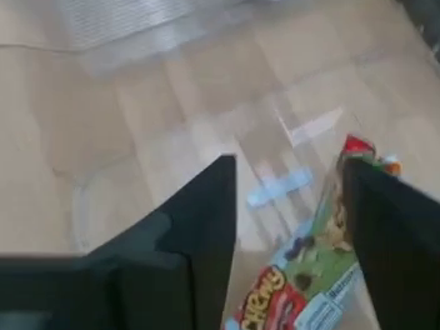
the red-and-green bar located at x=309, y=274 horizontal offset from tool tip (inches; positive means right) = +0.6
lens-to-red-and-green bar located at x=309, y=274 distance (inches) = 7.3
